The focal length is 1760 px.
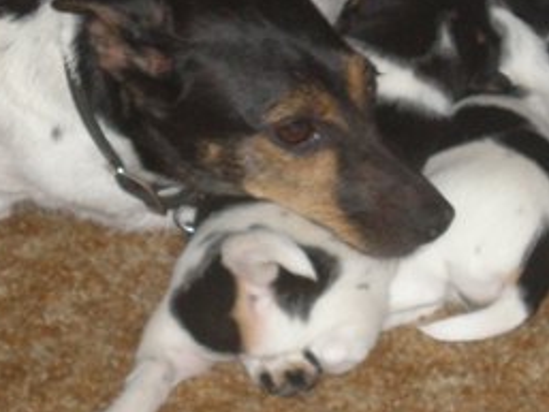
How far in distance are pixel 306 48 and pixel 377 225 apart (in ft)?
0.96

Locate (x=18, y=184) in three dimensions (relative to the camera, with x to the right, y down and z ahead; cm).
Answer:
(-45, -4, 314)

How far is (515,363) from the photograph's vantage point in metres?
2.81

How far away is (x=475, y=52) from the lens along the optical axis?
9.80 ft

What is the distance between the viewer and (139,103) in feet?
9.07

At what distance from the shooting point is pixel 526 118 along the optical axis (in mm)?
2887

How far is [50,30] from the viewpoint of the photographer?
2941mm

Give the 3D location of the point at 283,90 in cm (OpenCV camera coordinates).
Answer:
(1, -17, 267)

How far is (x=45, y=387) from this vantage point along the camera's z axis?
2871mm

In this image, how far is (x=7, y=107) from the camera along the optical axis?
300cm

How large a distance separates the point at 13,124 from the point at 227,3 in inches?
20.0

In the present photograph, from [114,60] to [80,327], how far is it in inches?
20.4

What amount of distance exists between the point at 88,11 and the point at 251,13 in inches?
9.9

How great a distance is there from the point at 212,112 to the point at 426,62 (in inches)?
17.6

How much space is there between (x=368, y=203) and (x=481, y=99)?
1.22 ft

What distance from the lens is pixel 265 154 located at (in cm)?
273

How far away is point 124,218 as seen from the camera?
3.13 metres

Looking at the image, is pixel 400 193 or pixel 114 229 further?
pixel 114 229

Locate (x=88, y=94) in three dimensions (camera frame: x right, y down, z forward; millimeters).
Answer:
(-296, -178, 2840)

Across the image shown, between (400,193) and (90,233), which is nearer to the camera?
(400,193)

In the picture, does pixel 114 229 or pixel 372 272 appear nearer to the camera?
pixel 372 272
